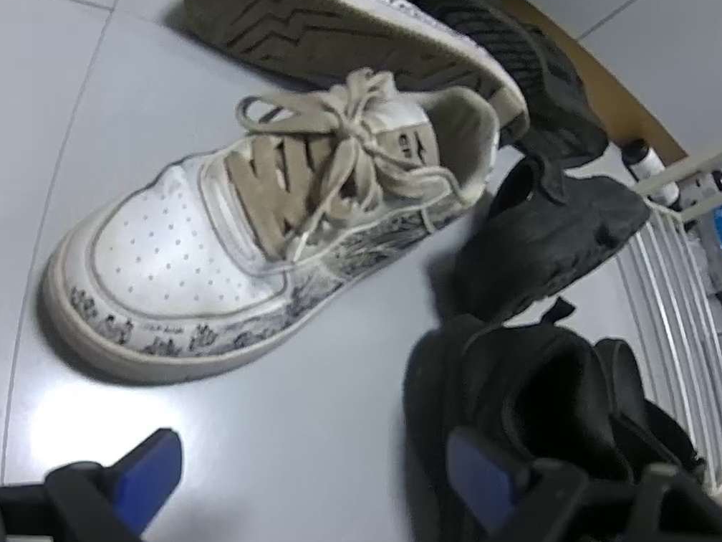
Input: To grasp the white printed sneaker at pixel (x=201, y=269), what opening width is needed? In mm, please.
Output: 95 mm
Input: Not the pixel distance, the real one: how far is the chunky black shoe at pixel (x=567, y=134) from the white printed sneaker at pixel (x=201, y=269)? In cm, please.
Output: 44.4 cm
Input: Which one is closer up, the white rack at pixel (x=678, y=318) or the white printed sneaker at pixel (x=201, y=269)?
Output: The white printed sneaker
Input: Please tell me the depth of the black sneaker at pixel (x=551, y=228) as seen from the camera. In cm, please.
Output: 36.5 cm
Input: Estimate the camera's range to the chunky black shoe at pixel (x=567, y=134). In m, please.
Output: 0.490 m
